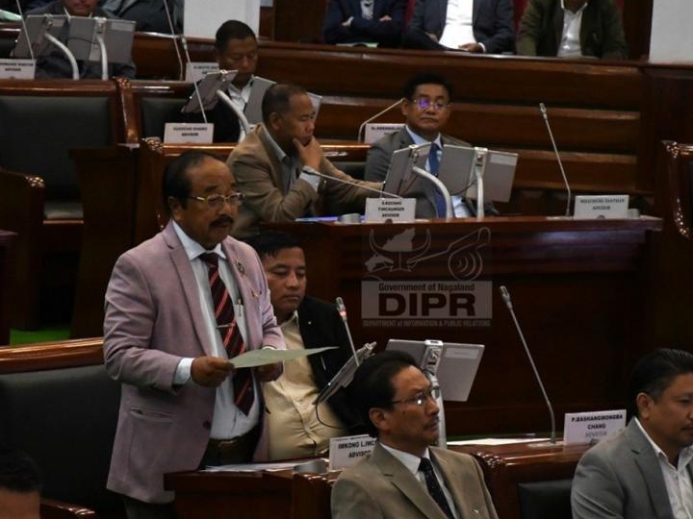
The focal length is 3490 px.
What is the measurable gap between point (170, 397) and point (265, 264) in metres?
1.01

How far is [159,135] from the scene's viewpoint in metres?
12.4

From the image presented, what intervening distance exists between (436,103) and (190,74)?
6.46 feet

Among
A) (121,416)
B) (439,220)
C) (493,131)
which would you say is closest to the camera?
(121,416)

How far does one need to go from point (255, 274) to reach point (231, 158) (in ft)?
10.7

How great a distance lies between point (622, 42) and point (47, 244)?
3.91m

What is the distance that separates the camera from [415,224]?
9.27m

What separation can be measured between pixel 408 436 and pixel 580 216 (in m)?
3.99

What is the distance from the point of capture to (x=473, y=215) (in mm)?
10948

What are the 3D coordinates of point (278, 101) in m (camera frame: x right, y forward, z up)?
(-0.19, 9.69, 0.44)

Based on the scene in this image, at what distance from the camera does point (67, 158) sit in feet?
39.7

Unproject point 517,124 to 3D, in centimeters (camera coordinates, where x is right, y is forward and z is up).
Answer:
(68, 1397, 54)

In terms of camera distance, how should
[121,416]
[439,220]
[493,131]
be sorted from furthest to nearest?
[493,131], [439,220], [121,416]

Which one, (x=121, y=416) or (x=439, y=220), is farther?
(x=439, y=220)

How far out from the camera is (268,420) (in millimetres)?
6698

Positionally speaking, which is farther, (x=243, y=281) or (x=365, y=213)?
(x=365, y=213)

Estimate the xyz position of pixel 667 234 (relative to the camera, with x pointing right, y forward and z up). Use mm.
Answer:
(1045, 11383, 83)

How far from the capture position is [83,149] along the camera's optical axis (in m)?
11.0

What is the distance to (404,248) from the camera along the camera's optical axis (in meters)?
9.26

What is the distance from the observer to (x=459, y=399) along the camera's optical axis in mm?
6986

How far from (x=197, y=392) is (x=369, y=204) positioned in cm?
300

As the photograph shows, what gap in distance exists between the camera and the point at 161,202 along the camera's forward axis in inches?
416
